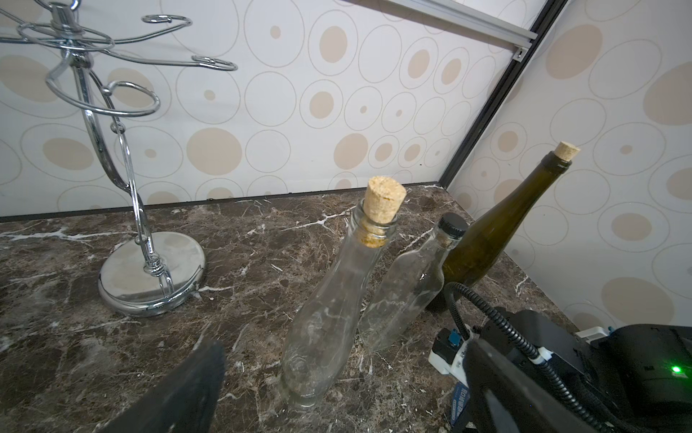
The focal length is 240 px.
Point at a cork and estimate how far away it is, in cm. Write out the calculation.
Location: (385, 193)
Opposite edges: (371, 219), (392, 178)
Size in pixels = sqrt((392 - 371)^2 + (219 - 178)^2) = 46 px
Real size: about 2.5 cm
Distance from the camera = focal length * real size / size in pixels = 240 * 2.5 / 46 = 13.0 cm
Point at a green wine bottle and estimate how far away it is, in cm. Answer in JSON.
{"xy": [469, 260], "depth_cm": 40.5}
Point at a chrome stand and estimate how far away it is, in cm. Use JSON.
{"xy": [145, 289], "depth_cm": 36.6}
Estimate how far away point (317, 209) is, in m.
0.616
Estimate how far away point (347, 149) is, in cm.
65.8
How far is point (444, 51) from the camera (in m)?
0.575
